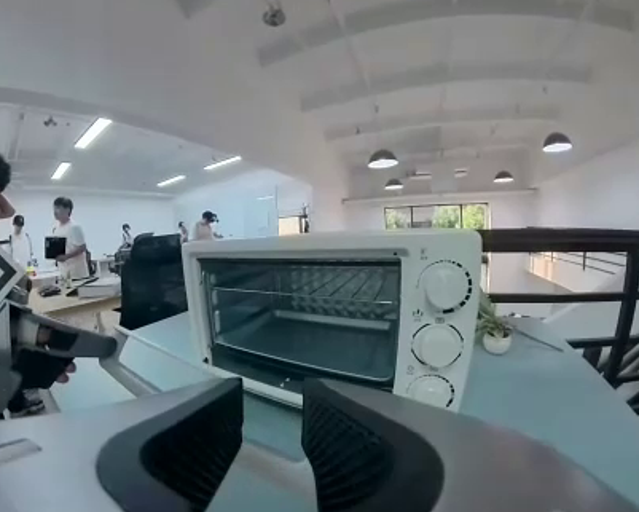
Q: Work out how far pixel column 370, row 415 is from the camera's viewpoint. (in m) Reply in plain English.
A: 0.07 metres or so.
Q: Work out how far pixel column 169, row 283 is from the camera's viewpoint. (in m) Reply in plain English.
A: 1.22 metres or so.
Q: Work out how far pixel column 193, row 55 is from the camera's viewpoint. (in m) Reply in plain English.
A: 2.08 metres or so.
